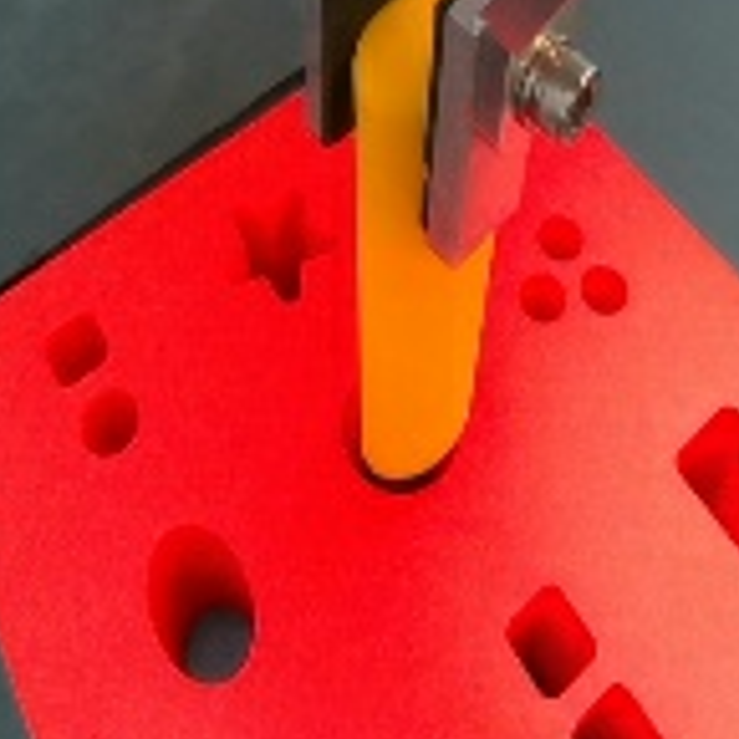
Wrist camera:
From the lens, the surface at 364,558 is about 22.2 cm away.
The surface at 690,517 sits 22.4 cm from the camera.
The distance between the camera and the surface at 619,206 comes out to 27.0 cm.
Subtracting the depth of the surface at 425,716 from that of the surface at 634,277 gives 5.4 cm.
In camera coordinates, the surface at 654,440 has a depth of 23.4 cm.
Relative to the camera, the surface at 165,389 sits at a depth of 24.5 cm.
